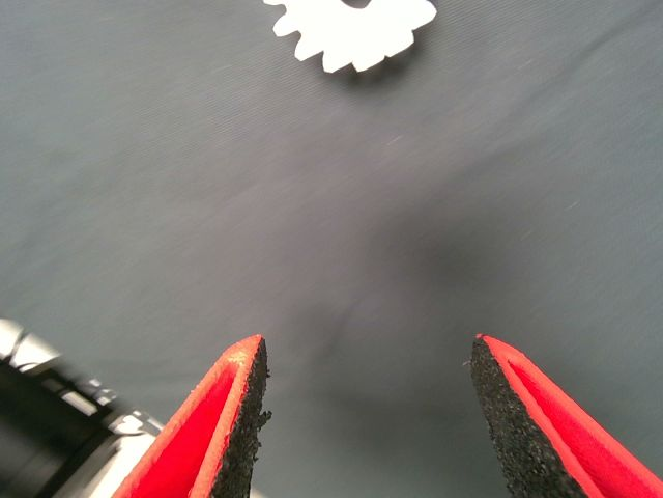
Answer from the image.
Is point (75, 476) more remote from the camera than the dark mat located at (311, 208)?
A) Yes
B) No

A

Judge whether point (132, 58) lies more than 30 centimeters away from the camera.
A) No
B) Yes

A

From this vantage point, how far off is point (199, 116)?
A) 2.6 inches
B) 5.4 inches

B

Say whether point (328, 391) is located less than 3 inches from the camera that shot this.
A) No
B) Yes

A

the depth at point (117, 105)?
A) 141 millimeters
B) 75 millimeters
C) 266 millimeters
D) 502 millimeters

A

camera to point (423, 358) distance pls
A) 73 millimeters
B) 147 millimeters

B

